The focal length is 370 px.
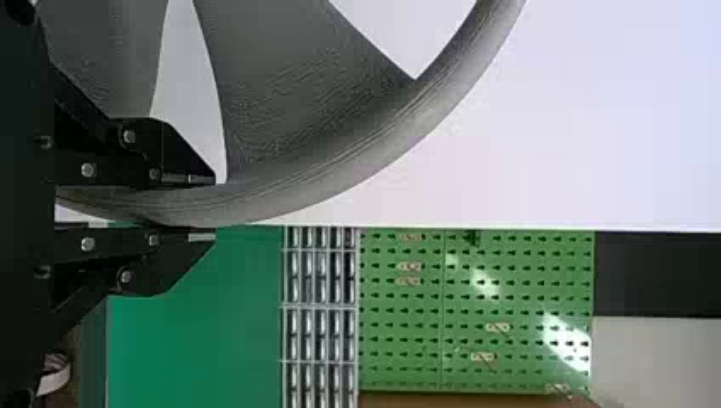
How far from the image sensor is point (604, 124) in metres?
0.34

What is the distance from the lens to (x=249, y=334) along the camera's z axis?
2.628 ft

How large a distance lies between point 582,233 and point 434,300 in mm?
523

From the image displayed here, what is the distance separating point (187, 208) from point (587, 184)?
0.35 metres

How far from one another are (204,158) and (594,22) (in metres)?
0.39

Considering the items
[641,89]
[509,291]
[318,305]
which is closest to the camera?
[641,89]

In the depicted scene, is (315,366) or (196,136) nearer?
(196,136)

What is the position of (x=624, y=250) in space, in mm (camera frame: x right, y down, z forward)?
(877, 145, 1214)

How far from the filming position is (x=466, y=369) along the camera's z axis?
120.6 centimetres

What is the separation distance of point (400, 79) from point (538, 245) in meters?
1.21

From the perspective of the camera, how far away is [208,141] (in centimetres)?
35.5

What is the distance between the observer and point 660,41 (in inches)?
13.31

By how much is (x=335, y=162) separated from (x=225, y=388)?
693 millimetres

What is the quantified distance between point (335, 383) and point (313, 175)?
1080 mm

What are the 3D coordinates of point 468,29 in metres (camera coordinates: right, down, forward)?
(0.034, -0.057, 0.117)

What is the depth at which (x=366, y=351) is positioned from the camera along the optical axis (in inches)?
48.04

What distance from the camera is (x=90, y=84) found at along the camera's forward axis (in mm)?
147

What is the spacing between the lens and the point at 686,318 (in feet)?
4.02

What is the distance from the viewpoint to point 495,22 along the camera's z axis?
0.12 meters

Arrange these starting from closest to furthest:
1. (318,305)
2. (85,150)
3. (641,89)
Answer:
(85,150) → (641,89) → (318,305)

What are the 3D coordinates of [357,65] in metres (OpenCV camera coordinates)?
(-0.002, -0.054, 0.139)

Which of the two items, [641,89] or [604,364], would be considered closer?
[641,89]

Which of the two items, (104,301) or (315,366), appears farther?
(315,366)
